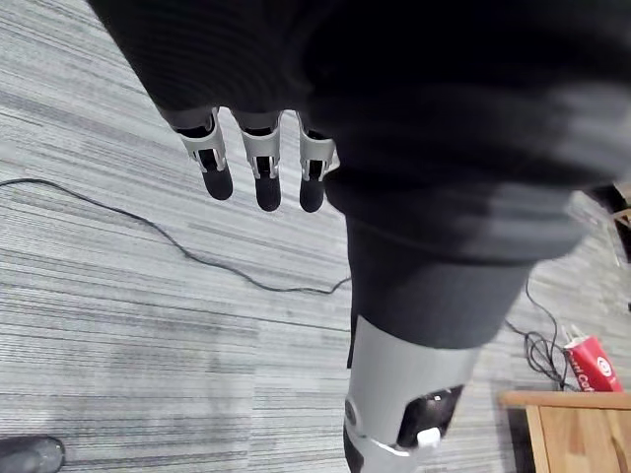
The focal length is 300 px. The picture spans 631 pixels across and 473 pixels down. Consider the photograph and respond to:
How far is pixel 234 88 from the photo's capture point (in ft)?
0.248

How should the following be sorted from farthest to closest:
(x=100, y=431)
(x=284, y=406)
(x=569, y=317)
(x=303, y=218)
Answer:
1. (x=569, y=317)
2. (x=303, y=218)
3. (x=284, y=406)
4. (x=100, y=431)

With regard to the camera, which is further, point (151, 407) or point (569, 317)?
point (569, 317)

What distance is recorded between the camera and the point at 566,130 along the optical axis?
4.5 cm

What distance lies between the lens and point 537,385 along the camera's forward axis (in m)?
1.050

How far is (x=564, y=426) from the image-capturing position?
2.731 ft

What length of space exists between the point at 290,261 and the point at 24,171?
0.511m

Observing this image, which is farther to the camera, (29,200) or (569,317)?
(569,317)

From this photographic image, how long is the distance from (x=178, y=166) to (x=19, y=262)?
1.040ft

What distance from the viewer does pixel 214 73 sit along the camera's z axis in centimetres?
7.1

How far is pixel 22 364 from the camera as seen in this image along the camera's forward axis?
440 millimetres

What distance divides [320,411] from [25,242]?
61.6 cm

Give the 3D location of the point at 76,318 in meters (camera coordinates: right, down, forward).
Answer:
(-0.404, 0.119, 0.486)

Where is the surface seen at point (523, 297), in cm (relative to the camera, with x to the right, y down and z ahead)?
(79.4, 20.5, 119.6)

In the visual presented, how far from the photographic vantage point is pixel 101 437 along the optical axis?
45.4cm

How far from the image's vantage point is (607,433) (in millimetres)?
745

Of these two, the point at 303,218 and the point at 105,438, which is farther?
the point at 303,218

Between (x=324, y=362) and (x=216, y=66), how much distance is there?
2.194ft

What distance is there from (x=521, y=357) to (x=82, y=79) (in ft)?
4.803

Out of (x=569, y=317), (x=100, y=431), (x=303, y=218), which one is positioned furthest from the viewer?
(x=569, y=317)

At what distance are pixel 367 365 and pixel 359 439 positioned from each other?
0.098 ft

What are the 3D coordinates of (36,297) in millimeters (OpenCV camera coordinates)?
(-459, 82, 474)

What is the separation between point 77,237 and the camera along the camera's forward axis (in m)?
0.525
